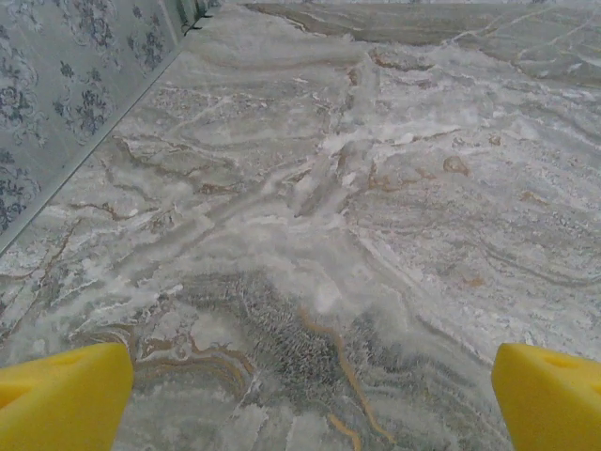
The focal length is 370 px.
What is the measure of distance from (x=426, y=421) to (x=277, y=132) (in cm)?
18.6

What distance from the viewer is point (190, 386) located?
0.486 feet

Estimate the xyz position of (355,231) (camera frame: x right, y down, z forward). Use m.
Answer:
(0.026, 0.003, 0.188)

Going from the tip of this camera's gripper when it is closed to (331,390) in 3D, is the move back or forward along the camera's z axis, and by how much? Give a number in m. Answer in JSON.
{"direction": "forward", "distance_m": 0.049}

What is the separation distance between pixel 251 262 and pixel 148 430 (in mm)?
81

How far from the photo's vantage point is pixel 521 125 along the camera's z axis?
0.226 meters

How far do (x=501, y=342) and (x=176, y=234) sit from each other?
163 millimetres

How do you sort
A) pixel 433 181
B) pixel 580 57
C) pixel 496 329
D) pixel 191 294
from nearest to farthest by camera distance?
pixel 496 329 < pixel 191 294 < pixel 433 181 < pixel 580 57

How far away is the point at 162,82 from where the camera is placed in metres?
0.302

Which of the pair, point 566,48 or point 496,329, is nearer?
point 496,329

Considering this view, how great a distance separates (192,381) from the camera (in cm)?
14.9

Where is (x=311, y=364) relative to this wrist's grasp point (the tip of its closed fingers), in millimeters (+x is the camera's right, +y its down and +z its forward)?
(1, 21, 56)

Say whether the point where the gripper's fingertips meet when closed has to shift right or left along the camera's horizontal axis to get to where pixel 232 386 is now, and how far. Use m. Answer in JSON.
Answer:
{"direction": "left", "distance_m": 0.030}

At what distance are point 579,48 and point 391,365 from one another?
0.935ft

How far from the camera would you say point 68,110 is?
12.52 inches

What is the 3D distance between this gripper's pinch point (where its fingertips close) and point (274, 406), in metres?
0.060

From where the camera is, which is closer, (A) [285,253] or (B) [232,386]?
(B) [232,386]

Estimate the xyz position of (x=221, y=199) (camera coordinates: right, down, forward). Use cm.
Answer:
(-4.8, -1.5, 21.2)

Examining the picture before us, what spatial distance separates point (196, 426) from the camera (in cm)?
13.9

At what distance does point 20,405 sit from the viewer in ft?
0.203

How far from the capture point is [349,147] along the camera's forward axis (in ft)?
0.749

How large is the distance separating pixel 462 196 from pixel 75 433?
0.614 feet

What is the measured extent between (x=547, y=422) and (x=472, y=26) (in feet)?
1.078

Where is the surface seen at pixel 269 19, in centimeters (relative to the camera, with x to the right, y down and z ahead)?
(-3.5, -20.3, 35.9)

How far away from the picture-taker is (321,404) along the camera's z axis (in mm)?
139

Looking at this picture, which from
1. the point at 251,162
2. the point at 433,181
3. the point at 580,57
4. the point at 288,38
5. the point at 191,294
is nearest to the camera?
the point at 191,294
